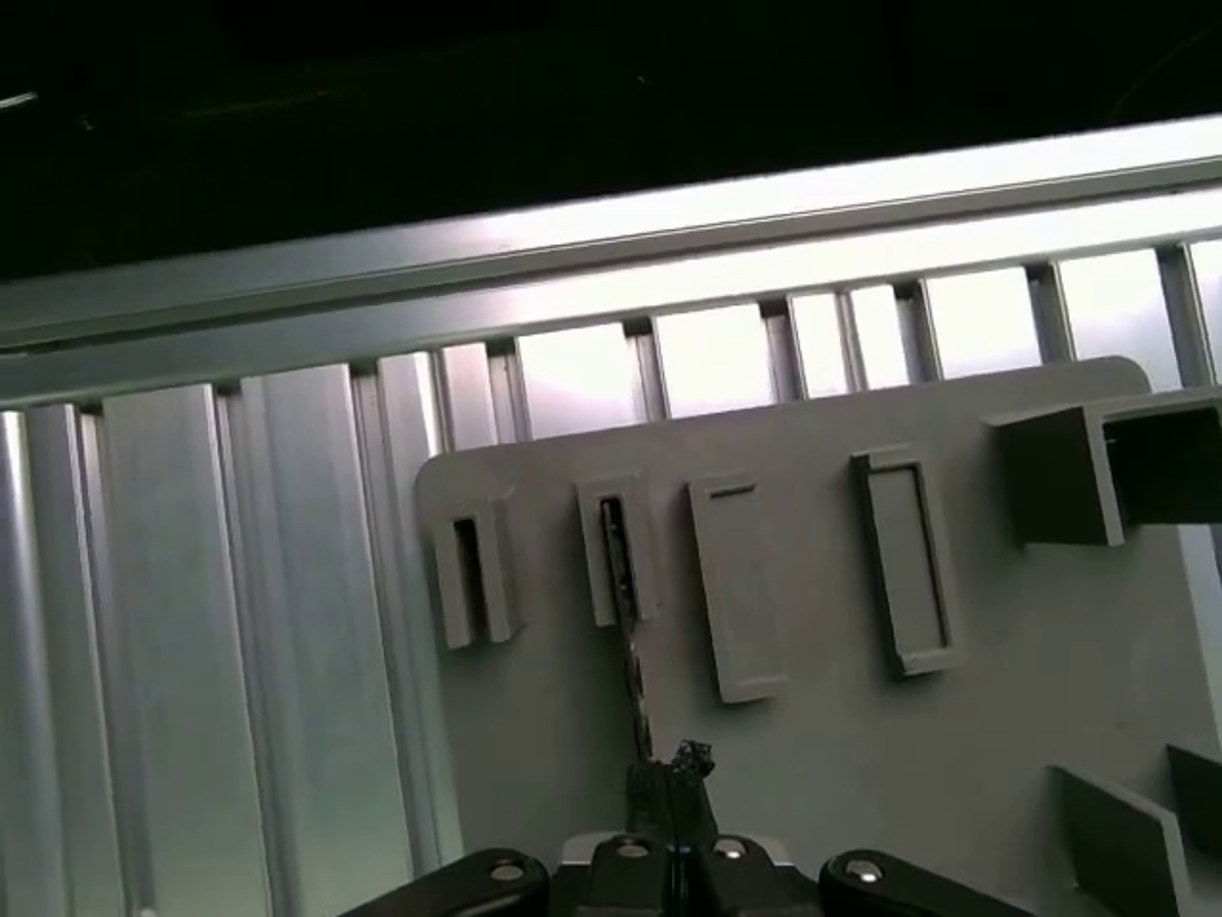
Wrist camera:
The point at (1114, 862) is 2.8 centimetres above the table.
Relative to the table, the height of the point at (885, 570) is 1.6 centimetres.
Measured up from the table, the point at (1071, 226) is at 0.0 centimetres.
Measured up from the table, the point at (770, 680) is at 1.7 centimetres.
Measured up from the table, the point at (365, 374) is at 0.0 centimetres.
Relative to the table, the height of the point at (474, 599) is 2.4 centimetres.
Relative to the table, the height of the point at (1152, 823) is 4.3 centimetres.
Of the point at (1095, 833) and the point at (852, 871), the point at (852, 871) is higher.
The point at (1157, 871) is 4.2 centimetres above the table.
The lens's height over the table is 21.4 centimetres.
